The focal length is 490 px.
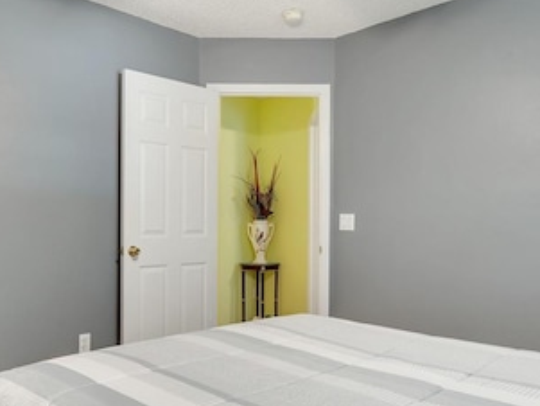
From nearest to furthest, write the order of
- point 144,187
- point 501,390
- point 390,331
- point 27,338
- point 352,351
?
point 501,390, point 352,351, point 390,331, point 27,338, point 144,187

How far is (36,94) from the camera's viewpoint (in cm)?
272

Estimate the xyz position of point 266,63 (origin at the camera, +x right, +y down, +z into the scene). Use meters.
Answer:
(-0.04, -1.00, 3.64)

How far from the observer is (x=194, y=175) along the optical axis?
11.3 ft

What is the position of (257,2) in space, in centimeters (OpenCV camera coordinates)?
(-9, -120, 303)

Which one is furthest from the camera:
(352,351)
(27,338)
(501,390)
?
(27,338)

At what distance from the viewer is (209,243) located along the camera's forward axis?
354cm

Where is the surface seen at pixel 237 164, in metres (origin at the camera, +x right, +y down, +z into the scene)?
(-0.33, -0.36, 4.69)

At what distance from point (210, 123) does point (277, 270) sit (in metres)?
1.58

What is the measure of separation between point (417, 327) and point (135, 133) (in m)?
2.18

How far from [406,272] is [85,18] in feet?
8.41

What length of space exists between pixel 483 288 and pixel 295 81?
1.88 m

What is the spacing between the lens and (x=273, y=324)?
202cm

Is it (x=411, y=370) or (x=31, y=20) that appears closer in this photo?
(x=411, y=370)

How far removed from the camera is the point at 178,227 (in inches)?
132

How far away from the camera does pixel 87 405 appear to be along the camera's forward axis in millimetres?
1089

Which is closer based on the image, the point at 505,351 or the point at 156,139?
the point at 505,351

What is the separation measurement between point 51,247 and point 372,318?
214 cm

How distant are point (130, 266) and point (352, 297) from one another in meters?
1.56

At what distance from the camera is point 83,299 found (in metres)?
2.90

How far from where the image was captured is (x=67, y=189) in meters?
2.85

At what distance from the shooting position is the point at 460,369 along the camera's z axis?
149 centimetres
